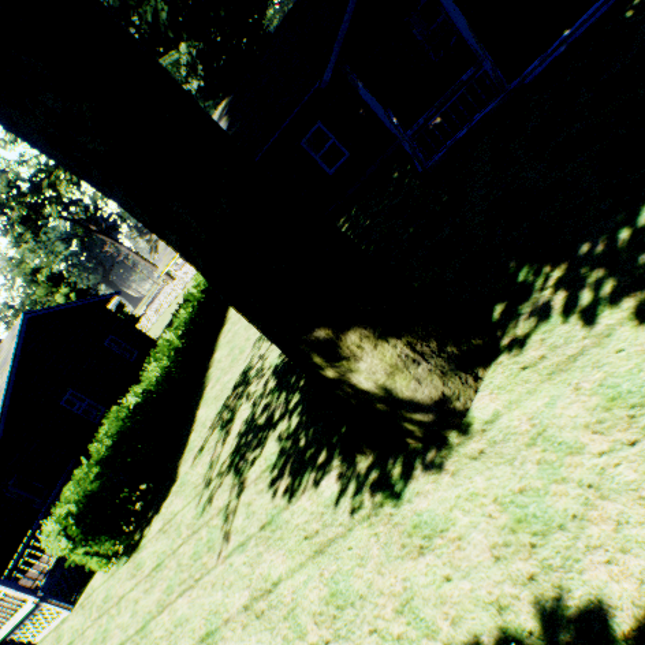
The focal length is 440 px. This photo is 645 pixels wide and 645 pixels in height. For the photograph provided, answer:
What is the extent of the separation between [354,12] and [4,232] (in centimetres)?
4362

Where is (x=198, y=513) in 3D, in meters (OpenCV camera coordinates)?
(-2.88, 4.50, 9.86)

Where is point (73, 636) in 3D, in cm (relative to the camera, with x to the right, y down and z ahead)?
(-662, 837, 1095)

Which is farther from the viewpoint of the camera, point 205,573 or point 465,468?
point 205,573

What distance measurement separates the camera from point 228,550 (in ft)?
25.7

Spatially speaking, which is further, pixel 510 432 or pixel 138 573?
pixel 138 573

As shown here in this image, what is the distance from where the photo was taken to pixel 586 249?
19.3 ft

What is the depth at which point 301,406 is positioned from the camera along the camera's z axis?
9344 millimetres

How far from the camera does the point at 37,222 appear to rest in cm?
4317

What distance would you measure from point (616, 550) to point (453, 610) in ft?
5.32

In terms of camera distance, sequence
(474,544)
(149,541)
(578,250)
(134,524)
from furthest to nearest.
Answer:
(134,524) → (149,541) → (578,250) → (474,544)

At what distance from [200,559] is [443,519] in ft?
19.3

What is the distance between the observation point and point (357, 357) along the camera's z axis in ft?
16.9

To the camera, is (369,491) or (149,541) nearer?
(369,491)

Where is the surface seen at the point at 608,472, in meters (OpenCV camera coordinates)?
(2.60, 1.37, 3.79)

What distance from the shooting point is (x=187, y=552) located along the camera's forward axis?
29.5ft

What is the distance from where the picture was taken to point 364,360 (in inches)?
203

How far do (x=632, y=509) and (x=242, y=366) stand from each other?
40.1 ft

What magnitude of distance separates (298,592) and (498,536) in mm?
3088

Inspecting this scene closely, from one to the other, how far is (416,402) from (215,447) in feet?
26.1

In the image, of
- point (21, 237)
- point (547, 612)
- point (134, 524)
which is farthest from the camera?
point (21, 237)

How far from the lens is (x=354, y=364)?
5169mm

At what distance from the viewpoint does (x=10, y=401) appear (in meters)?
15.9
